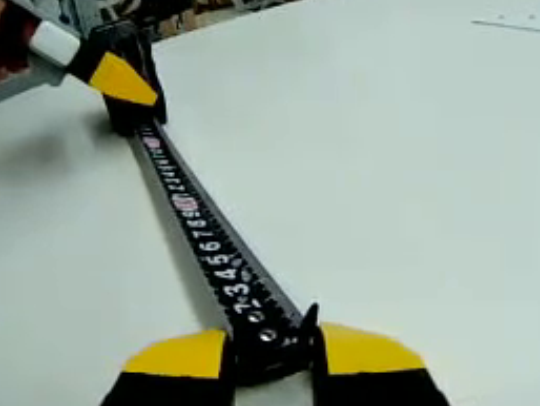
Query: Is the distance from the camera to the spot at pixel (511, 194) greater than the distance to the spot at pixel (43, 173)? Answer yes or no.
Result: no
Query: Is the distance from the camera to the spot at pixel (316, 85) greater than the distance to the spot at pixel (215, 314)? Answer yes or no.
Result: yes
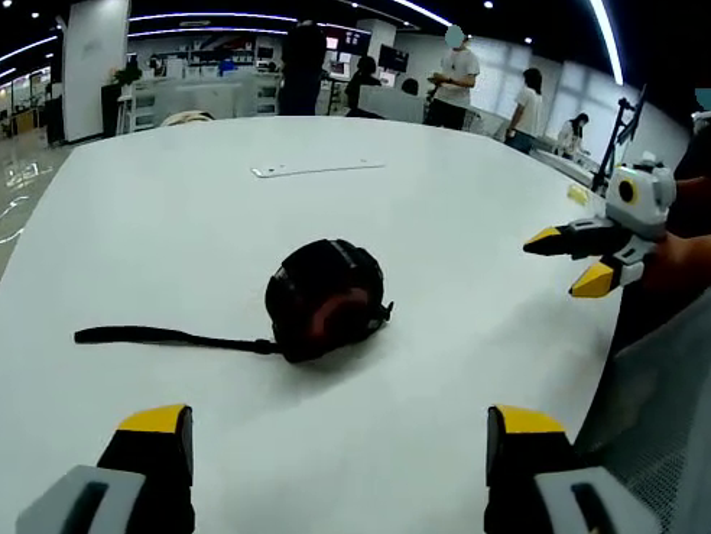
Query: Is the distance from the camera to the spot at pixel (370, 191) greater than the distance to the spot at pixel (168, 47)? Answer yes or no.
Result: no
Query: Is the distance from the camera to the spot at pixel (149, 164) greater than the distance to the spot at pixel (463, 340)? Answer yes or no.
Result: yes
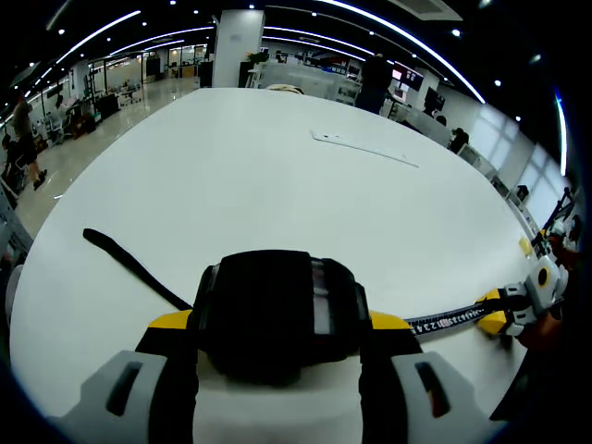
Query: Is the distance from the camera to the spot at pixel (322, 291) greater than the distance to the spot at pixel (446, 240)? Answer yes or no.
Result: no
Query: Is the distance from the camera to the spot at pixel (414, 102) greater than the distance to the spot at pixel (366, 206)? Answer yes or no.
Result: yes
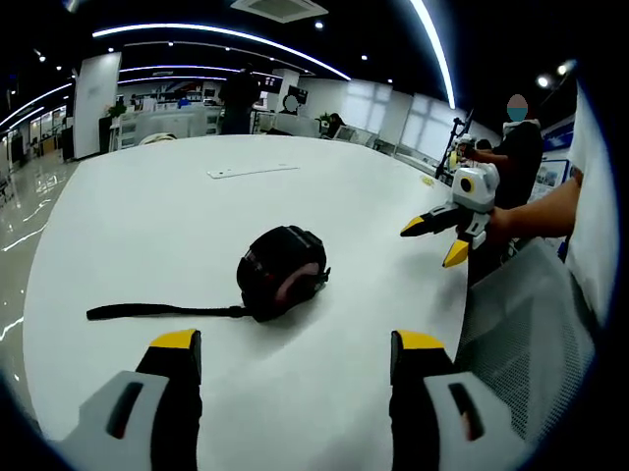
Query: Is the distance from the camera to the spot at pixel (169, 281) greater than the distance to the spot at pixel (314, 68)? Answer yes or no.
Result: no
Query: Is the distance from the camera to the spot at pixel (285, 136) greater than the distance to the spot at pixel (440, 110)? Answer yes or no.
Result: no
